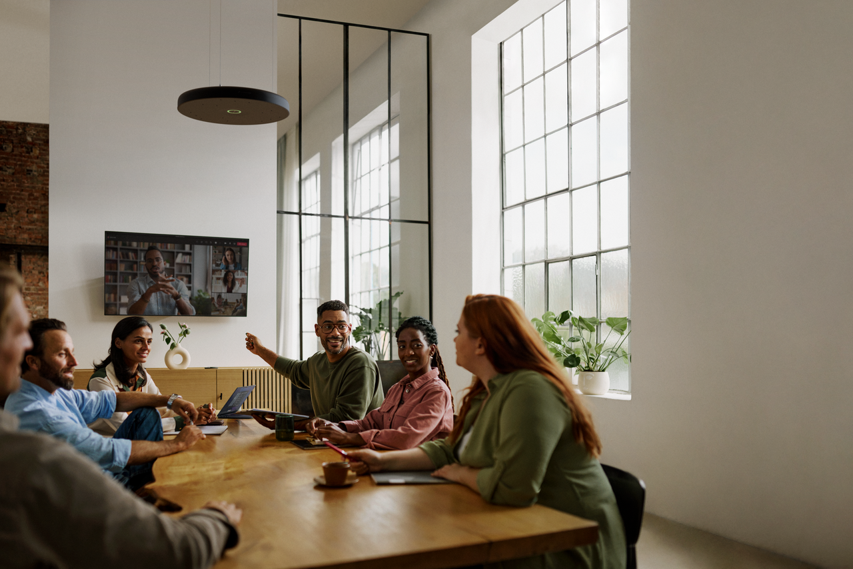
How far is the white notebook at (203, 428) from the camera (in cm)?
299.8
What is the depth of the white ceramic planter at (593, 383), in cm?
482.0
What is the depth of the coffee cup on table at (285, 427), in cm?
273.6
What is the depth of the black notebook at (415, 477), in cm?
194.6
